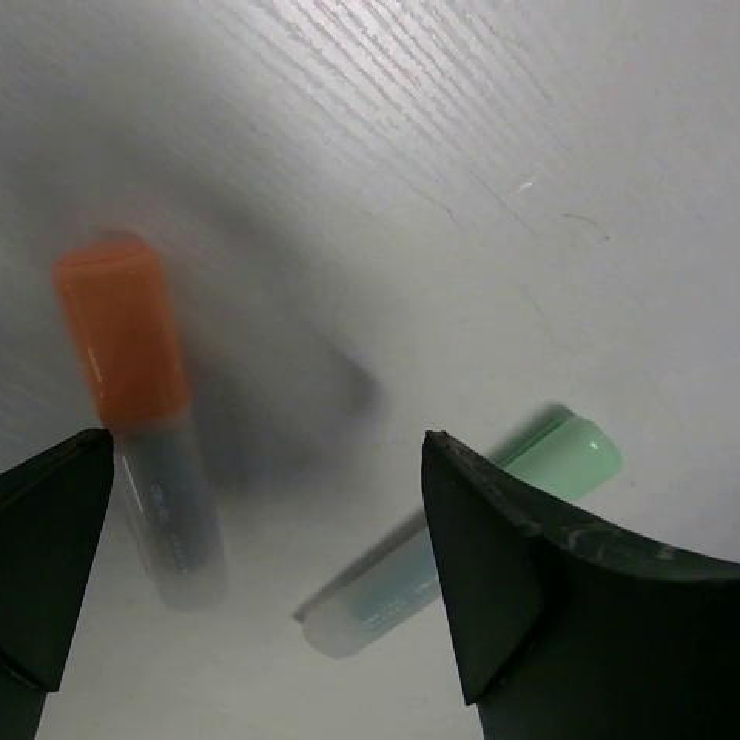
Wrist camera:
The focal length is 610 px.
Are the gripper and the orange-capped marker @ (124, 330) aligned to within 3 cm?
no
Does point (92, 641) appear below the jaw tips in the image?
yes
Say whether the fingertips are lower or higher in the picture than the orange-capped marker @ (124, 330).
lower
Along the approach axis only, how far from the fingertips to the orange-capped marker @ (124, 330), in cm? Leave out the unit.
1.5
